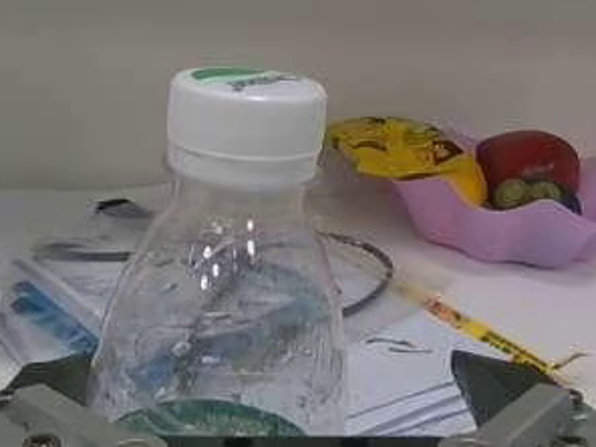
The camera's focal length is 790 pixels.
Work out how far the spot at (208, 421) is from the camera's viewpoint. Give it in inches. Its depth is about 6 inches.
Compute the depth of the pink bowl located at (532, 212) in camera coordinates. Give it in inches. Roughly 20 inches from the viewpoint.
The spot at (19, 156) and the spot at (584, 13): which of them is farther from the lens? The spot at (584, 13) is the more distant one.
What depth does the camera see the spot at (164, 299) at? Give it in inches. The depth is 6 inches.
